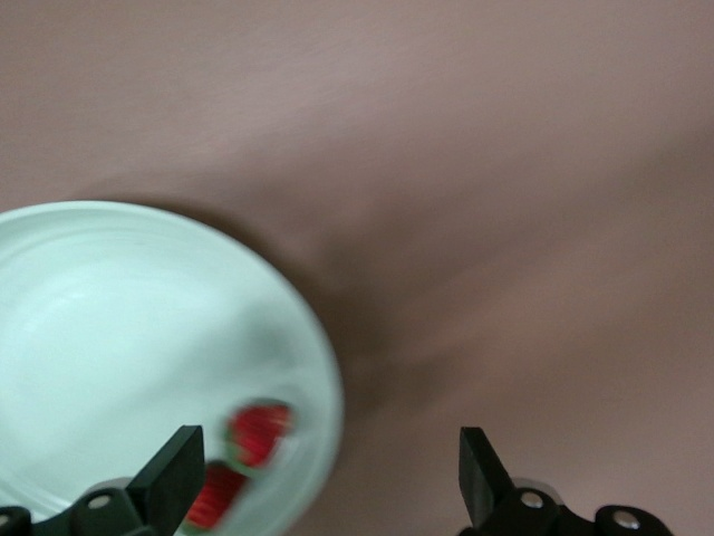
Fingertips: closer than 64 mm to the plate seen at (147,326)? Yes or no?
No.
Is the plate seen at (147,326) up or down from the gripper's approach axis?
Up.
